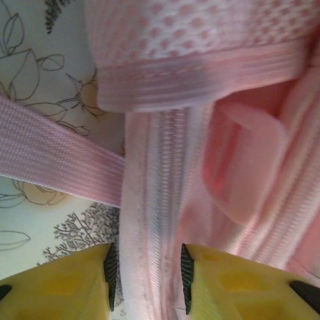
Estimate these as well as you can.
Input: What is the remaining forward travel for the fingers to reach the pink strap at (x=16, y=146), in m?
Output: 0.018 m
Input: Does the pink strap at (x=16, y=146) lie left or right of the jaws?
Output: left
